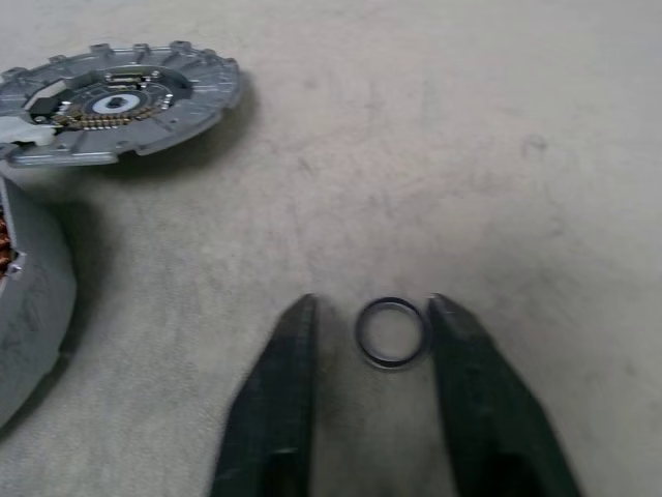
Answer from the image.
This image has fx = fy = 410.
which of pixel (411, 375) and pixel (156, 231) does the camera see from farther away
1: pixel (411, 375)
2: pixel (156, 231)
2
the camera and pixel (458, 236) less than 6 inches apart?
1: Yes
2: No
1
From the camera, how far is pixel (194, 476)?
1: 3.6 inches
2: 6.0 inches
1
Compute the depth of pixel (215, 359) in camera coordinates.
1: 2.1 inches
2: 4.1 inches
2
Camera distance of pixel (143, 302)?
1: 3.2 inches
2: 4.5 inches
2
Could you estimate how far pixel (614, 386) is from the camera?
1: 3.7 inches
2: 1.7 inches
1
